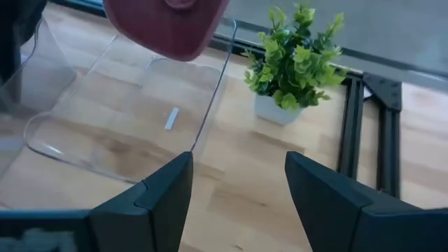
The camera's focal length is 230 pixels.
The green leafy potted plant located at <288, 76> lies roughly 19 centimetres from the fingertips.
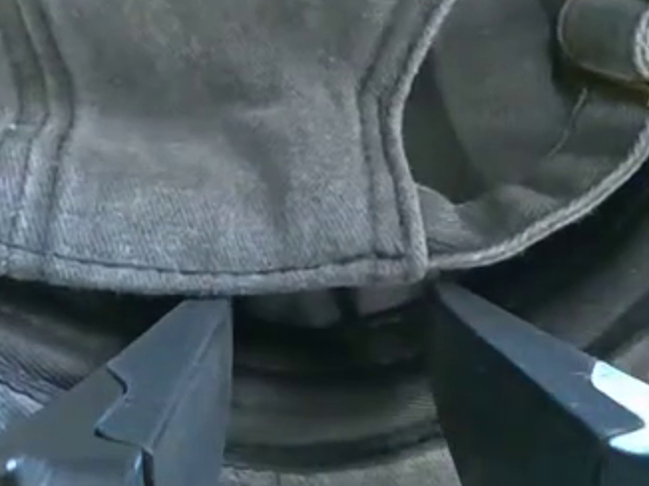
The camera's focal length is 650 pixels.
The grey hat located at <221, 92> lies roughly 4 centimetres from the fingertips.
